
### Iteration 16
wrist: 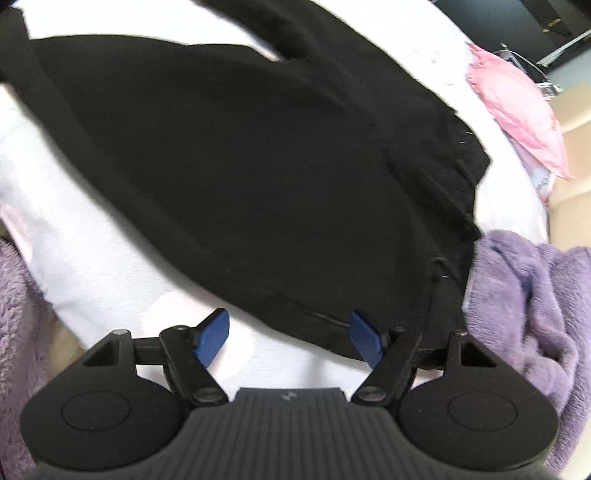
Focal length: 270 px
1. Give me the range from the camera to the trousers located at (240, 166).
19.6 cm
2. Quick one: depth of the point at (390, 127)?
26.6 cm

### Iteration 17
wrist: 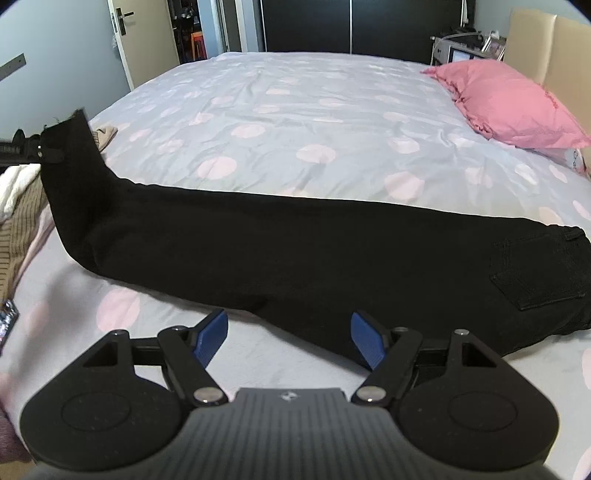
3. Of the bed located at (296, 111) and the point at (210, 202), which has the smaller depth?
The point at (210, 202)
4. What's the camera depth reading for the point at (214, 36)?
268.1 cm

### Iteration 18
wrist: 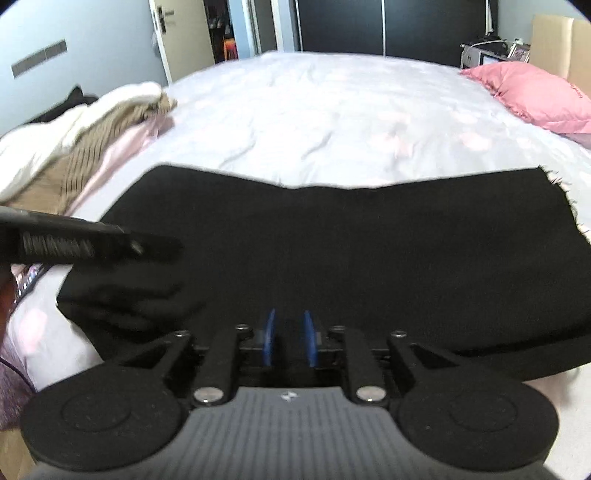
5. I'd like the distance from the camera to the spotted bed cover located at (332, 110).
51.6 cm
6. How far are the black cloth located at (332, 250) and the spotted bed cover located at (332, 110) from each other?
42.2 cm
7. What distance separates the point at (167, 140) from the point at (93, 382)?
55.0 cm
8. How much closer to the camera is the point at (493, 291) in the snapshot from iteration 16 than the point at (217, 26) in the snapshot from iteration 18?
273.6 cm
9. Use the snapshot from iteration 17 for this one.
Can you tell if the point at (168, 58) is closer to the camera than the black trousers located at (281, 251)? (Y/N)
N
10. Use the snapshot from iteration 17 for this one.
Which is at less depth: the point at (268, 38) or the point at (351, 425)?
The point at (351, 425)
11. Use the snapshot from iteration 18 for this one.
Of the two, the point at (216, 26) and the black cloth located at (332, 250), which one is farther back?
The point at (216, 26)
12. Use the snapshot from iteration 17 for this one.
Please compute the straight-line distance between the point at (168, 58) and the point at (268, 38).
96.4 cm
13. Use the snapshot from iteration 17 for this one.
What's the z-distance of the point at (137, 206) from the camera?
38.5 cm
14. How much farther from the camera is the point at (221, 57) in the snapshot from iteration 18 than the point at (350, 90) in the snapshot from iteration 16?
294.5 cm
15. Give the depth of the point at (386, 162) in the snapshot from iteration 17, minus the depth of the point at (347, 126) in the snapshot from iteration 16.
22.3 cm
